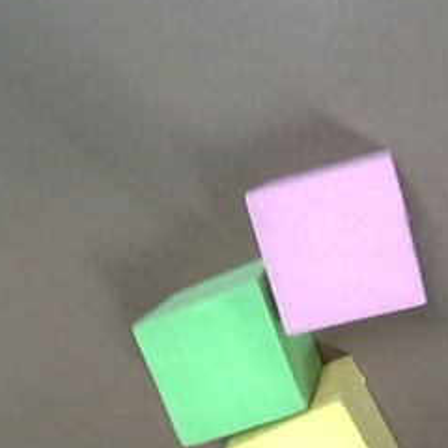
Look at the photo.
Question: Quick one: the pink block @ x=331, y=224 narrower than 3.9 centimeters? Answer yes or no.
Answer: no

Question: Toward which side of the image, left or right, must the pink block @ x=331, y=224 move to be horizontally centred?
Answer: left

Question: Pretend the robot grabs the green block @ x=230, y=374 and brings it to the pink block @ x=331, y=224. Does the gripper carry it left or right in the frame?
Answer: right

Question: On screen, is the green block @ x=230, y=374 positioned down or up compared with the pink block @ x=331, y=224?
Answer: down

